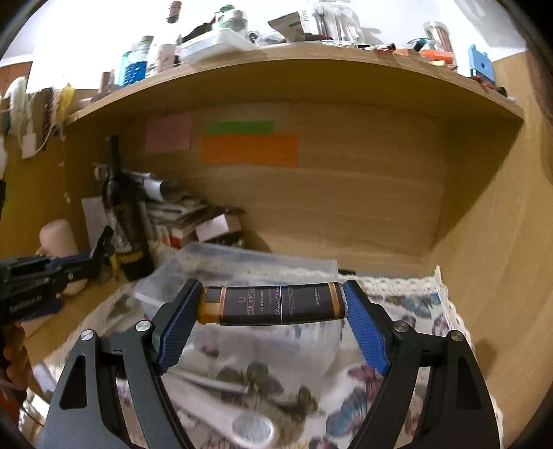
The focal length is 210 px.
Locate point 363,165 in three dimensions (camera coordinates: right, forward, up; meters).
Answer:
(0.174, 0.360, 0.119)

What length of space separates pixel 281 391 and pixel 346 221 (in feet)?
1.075

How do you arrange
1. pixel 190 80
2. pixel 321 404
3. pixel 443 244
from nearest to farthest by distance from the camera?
pixel 321 404 → pixel 190 80 → pixel 443 244

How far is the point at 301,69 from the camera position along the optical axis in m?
0.175

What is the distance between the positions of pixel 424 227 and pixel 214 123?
1.618 ft

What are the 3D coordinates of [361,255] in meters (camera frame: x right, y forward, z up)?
(0.195, 0.427, -0.057)

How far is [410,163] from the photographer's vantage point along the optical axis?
330 millimetres

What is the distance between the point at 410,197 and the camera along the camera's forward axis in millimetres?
354

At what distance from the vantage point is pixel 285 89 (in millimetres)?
259

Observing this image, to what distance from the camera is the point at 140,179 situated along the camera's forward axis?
1.129 feet

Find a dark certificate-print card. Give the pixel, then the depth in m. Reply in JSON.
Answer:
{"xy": [273, 304], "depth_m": 0.104}

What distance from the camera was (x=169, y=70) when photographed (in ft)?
0.561

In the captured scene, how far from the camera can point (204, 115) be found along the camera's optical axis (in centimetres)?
39.3

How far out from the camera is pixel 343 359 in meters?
0.228

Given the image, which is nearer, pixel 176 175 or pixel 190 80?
pixel 190 80

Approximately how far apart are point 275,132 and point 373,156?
0.628 feet

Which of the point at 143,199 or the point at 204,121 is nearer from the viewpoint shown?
the point at 143,199

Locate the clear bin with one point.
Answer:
[242, 266]

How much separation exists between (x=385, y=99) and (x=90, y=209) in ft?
2.012
